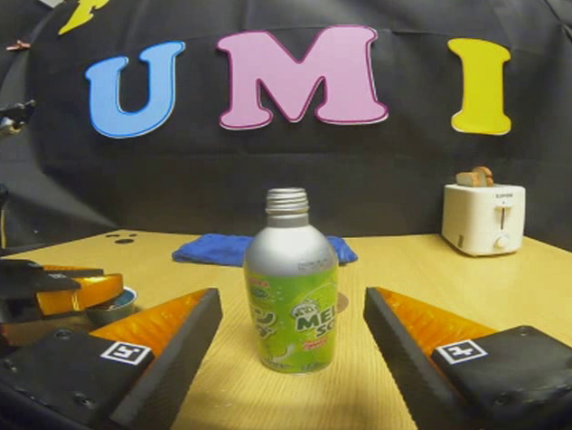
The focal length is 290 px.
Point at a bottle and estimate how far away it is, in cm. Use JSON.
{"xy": [291, 299], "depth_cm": 16.8}
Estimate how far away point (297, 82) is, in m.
0.563
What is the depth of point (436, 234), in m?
0.643
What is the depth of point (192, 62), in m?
0.573
